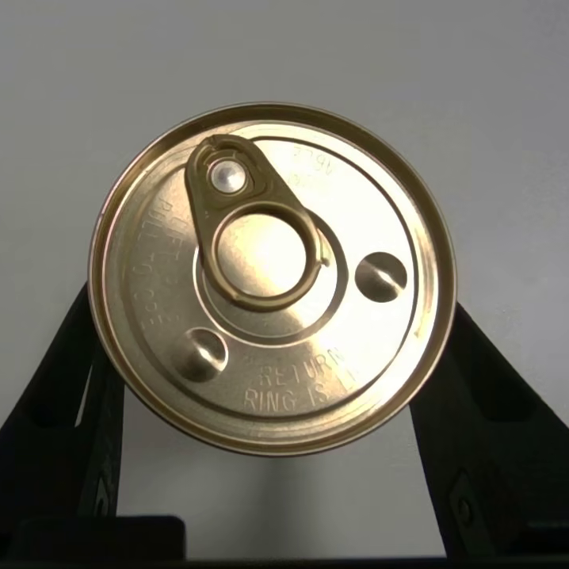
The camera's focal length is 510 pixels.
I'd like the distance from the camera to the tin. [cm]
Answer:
9.2
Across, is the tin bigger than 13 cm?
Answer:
no
